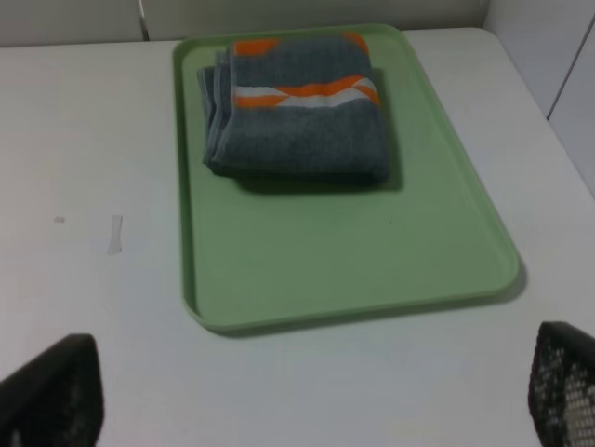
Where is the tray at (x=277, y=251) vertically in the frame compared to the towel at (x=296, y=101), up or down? down
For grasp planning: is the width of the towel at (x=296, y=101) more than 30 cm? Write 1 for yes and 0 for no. 0
